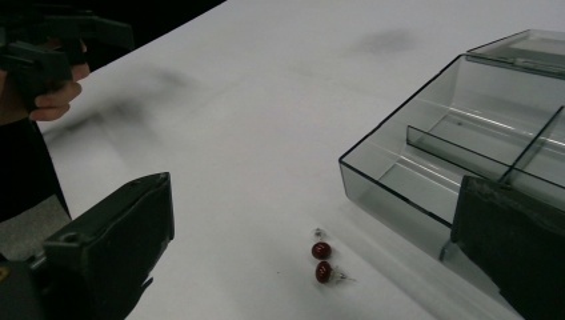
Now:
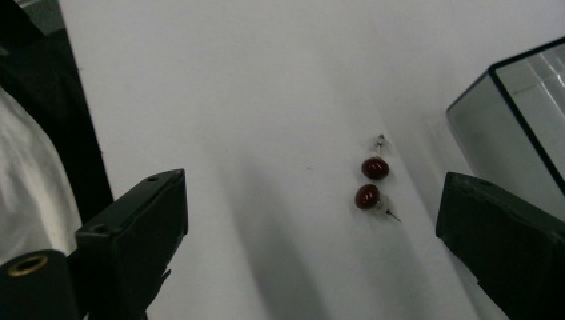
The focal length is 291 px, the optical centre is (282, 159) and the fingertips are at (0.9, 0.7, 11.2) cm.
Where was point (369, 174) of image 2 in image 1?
[319, 255]
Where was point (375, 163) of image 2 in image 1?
[318, 245]
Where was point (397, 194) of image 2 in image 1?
[345, 262]
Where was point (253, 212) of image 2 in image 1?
out of view
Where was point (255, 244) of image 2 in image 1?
out of view
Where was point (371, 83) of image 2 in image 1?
[299, 201]
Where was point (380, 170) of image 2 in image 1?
[323, 248]
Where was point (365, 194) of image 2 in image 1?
[320, 269]
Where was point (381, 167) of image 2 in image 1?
[324, 246]
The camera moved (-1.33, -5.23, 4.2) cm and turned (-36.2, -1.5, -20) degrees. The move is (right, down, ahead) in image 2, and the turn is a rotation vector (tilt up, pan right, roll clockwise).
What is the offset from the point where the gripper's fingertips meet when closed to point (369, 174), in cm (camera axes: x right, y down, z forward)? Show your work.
Match in image 1: (319, 255)
Lens distortion: small
With the camera's turn undone = (319, 255) rotated by (36.2, 1.5, 20) degrees = (324, 77)
Disparity in y = 77 - 174 = -97 px
Pixels from centre = 77 - 159 = -82 px
Depth = (focal length × move down - pixels from centre × move ahead) / disparity = (291 × (-5.23) - (-82) × 4.2) / (-97) = (-1521.93 - (-344.4)) / (-97) = -1177.53 / (-97) = 12.1 cm
Right of the camera = (x - centre x) × depth / focal length = (369 - 282) × 12.1 / 291 = 3.6 cm
Down from the camera = (y - centre y) × depth / focal length = (174 - 159) × 12.1 / 291 = 0.6 cm
From the fingertips = (right, down, depth) - fingertips = (3.6, 0.6, 12.1) - (0.9, 0.7, 11.2) = (2.7, -0.1, 0.9) cm
Between the fingers? maybe
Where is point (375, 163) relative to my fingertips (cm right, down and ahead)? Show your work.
Match in image 1: (318, 245)
Lens distortion: small
With the camera's turn undone = (318, 245) rotated by (36.2, 1.5, 20) degrees = (327, 67)
Disparity in y = 67 - 163 = -96 px
Pixels from centre = 67 - 159 = -92 px
Depth = (focal length × move down - pixels from centre × move ahead) / disparity = (291 × (-5.23) - (-92) × 4.2) / (-96) = (-1521.93 - (-386.4)) / (-96) = -1135.53 / (-96) = 11.8 cm
Right of the camera = (x - centre x) × depth / focal length = (375 - 282) × 11.8 / 291 = 3.8 cm
Down from the camera = (y - centre y) × depth / focal length = (163 - 159) × 11.8 / 291 = 0.2 cm
From the fingertips = (right, down, depth) - fingertips = (3.8, 0.2, 11.8) - (0.9, 0.7, 11.2) = (2.9, -0.5, 0.6) cm
Between the fingers? maybe
